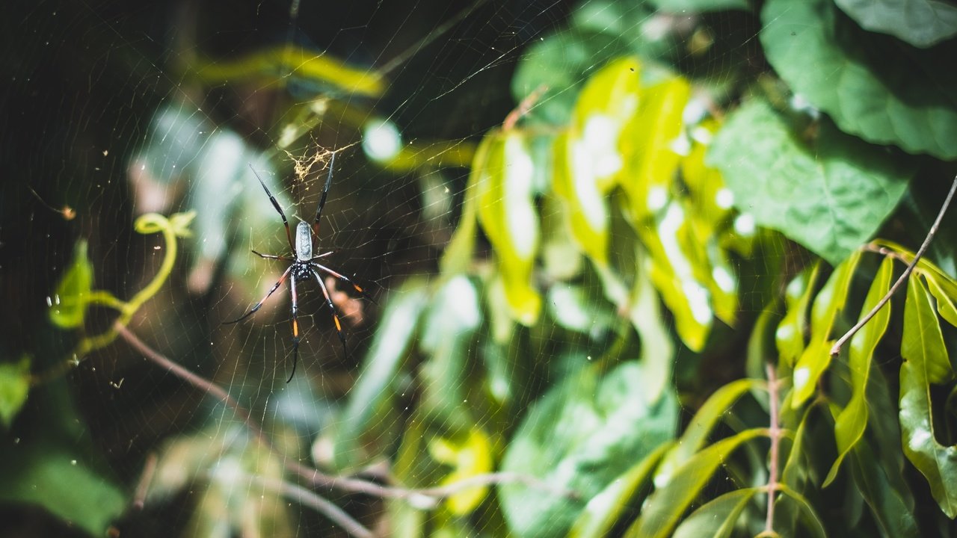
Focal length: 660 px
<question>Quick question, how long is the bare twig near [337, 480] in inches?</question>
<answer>Around 11 in.</answer>
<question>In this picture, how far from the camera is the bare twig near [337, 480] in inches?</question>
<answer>Around 15 in.</answer>
